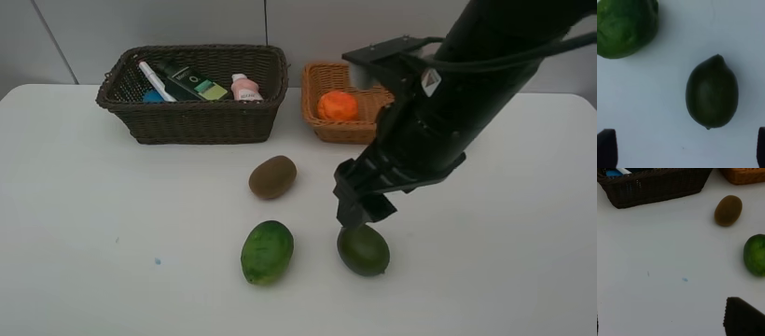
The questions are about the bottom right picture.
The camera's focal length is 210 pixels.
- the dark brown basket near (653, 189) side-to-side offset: Left: 0.5 centimetres.
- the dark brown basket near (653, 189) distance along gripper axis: 40.7 centimetres.
